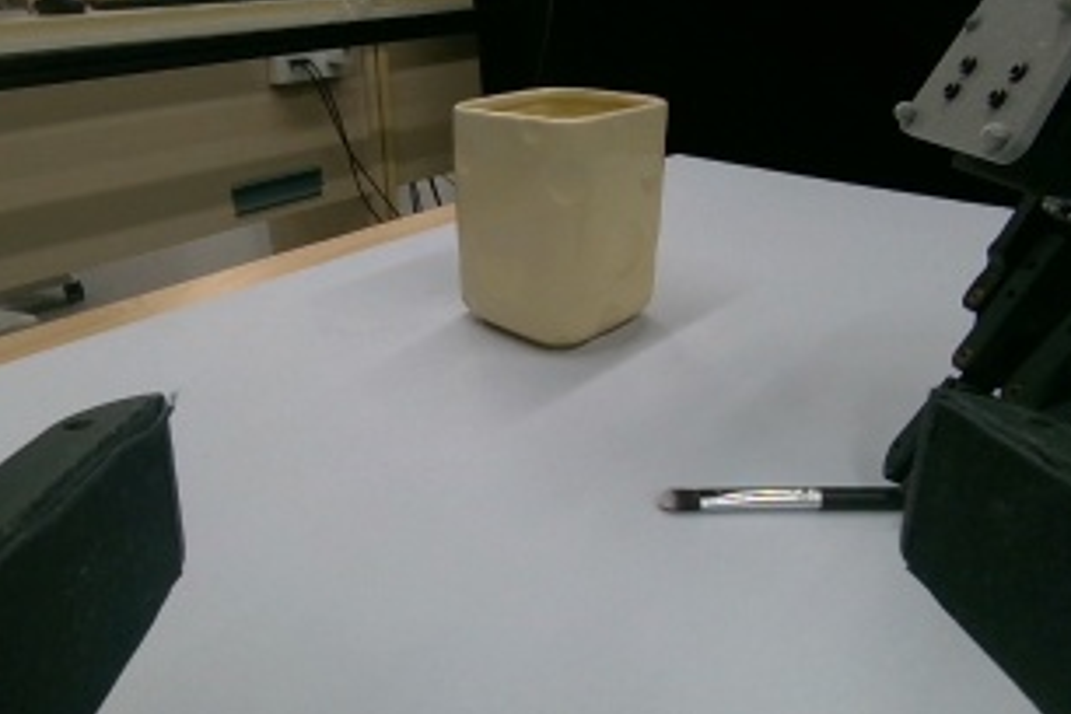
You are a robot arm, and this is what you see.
In the real world, how wide is the cup at (558, 148)?
(A) 1.1 inches
(B) 2.1 inches
(C) 3.8 inches
(D) 0.6 inches
-> (C) 3.8 inches
